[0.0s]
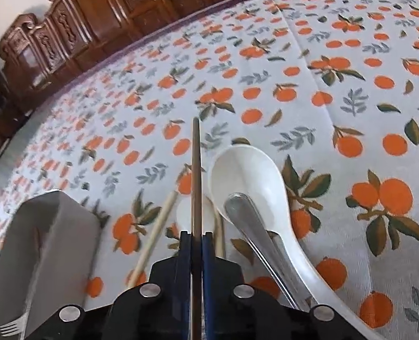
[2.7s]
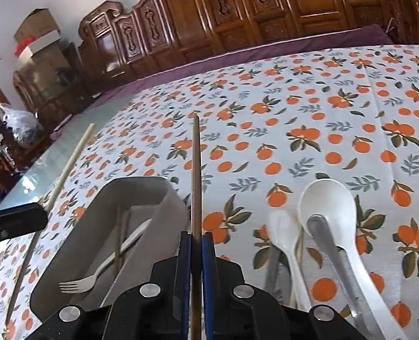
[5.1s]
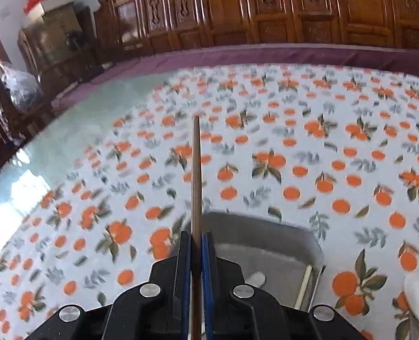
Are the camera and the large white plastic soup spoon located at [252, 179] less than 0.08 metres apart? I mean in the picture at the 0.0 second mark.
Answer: Nope.
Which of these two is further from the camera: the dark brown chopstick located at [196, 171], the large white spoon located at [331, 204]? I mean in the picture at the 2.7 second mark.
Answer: The large white spoon is further.
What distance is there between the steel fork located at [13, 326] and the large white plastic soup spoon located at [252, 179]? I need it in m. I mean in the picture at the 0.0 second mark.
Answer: About 0.305 metres.
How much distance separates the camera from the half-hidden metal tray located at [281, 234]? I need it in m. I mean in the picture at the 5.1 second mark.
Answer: Close to 0.210 metres.
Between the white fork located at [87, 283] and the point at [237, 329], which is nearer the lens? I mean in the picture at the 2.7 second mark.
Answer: The closer one is the point at [237, 329].
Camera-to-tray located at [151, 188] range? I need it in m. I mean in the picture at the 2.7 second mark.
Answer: 0.316 metres.
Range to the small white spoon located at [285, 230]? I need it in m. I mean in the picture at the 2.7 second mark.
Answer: Somewhere near 0.222 metres.
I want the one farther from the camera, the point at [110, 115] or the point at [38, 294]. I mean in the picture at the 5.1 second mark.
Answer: It's the point at [110, 115].
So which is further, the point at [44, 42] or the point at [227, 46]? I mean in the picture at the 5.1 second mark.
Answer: the point at [44, 42]
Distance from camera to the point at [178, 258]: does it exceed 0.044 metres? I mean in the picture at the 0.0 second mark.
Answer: Yep.
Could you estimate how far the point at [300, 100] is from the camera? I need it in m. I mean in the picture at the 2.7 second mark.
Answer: It's 0.411 metres away.
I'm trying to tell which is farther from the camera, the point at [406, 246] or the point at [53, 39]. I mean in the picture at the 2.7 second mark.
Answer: The more distant is the point at [53, 39].
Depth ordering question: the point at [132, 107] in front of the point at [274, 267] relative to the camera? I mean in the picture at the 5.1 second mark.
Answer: Nope.
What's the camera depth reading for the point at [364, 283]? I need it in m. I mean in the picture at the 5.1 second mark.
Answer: It's about 0.190 metres away.
